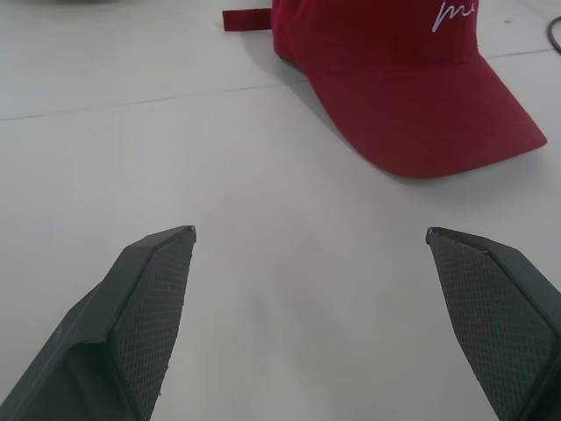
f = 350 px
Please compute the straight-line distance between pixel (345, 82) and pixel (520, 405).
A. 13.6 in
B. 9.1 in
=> B. 9.1 in
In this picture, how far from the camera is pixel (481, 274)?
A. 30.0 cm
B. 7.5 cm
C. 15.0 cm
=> B. 7.5 cm
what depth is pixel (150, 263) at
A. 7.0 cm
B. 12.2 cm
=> A. 7.0 cm
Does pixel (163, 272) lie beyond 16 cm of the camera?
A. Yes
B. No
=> B. No
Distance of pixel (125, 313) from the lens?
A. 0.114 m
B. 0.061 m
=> B. 0.061 m
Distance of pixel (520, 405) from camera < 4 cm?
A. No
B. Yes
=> A. No
